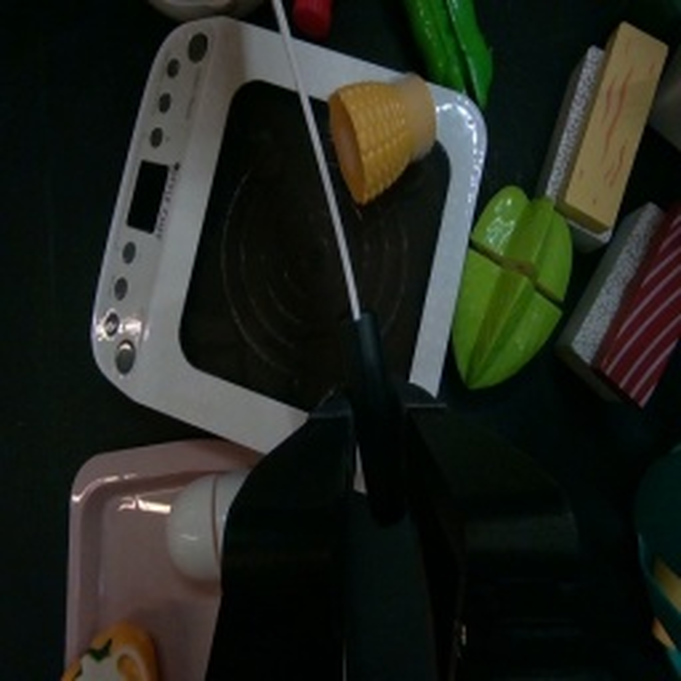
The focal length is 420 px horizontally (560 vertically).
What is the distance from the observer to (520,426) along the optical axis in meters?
0.215

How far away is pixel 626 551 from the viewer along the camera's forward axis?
0.689ft

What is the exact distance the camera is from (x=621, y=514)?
0.694 ft

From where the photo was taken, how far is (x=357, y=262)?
19.6cm

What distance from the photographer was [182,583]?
8.84 inches
